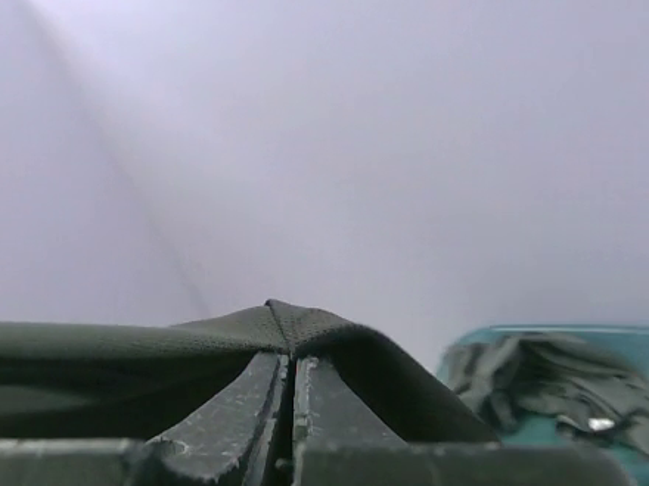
estimated depth of the spot at pixel <634, 99>	63.7 centimetres
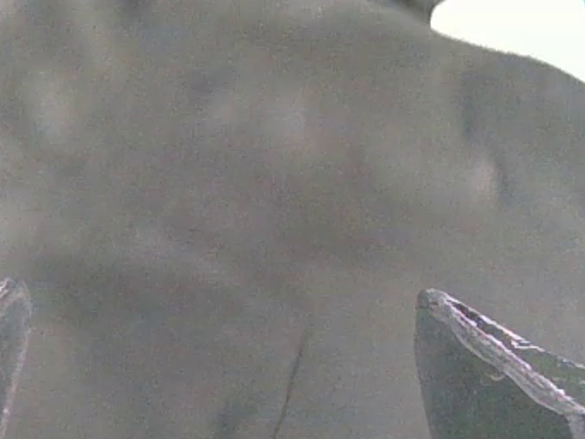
estimated depth of the spot at pixel <242, 378>	24.0 centimetres
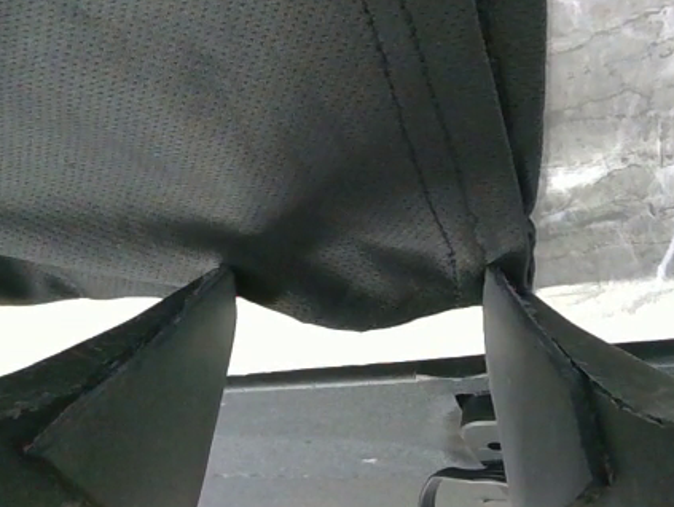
estimated depth of the spot at pixel <362, 405>	21.3 centimetres
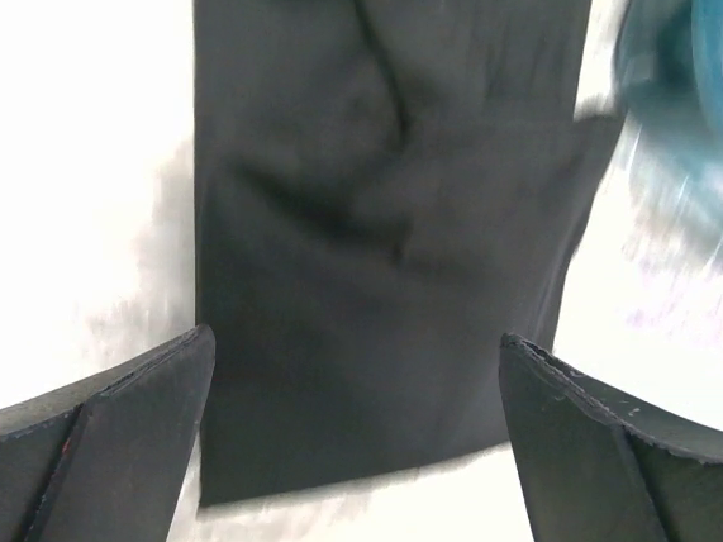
estimated depth of the spot at pixel <500, 150>	27.7 centimetres
